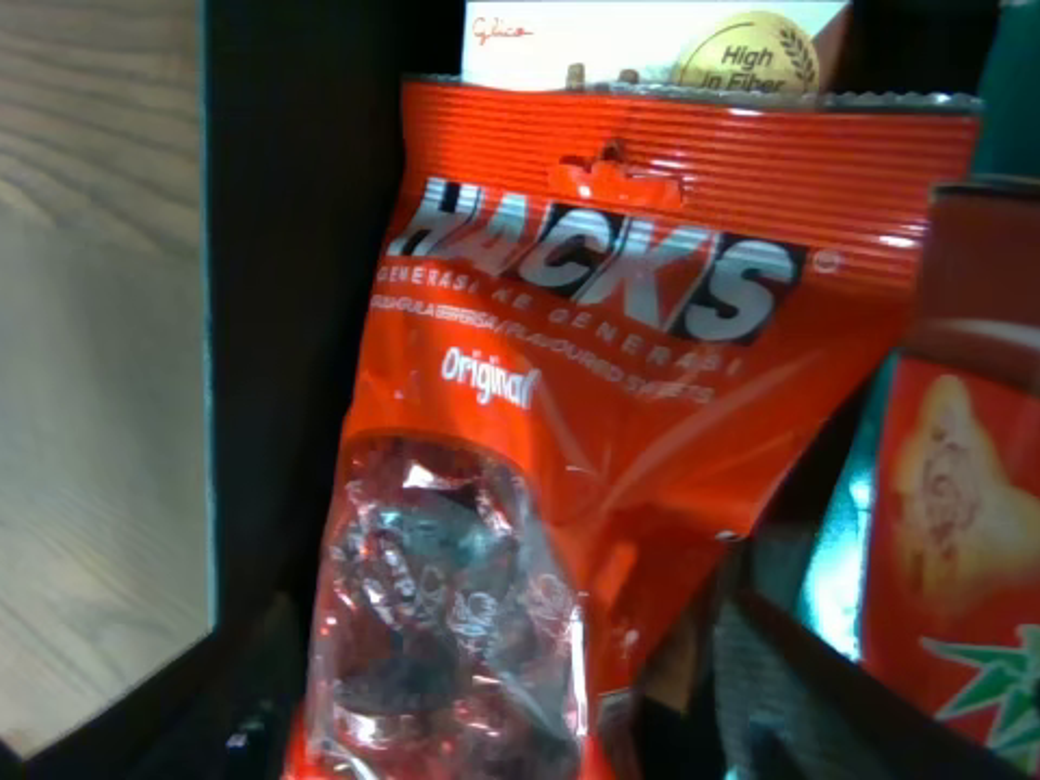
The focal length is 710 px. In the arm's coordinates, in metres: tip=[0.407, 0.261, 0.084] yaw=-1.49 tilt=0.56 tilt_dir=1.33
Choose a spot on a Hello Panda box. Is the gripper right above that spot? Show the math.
Hello Panda box: pixel (1034, 599)
Where the gripper would land: (556, 587)
Error right in the picture ≈ 0.055 m
Error up in the picture ≈ 0.024 m
Picture right, in the arm's axes = (cos(yaw), sin(yaw)) = (cos(-1.49), sin(-1.49)) = (0.081, -0.997)
Picture up, in the arm's axes = (-sin(yaw), cos(yaw)) = (0.997, 0.081)
Move = error right × picture right + error up × picture up = 0.055 × (0.081, -0.997) + 0.024 × (0.997, 0.081) = (0.028, -0.053) m
Target = tip + move = (0.407, 0.261) + (0.028, -0.053) = (0.435, 0.208) m
Distance to move = √(0.028² + (-0.053)²) = 0.060 m
Lined up (within 0.02 m)? 0.060 ≥ 0.02, so no
